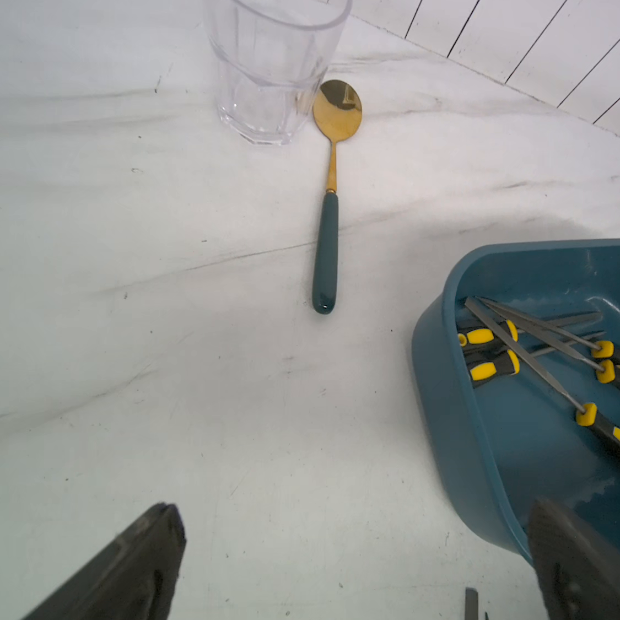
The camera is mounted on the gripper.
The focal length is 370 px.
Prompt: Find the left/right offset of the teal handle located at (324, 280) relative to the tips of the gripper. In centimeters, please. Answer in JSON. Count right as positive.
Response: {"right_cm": -1}

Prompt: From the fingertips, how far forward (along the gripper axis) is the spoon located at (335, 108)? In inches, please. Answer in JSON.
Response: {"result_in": 10}

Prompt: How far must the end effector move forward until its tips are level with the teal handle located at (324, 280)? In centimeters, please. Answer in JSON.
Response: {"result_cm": 15}

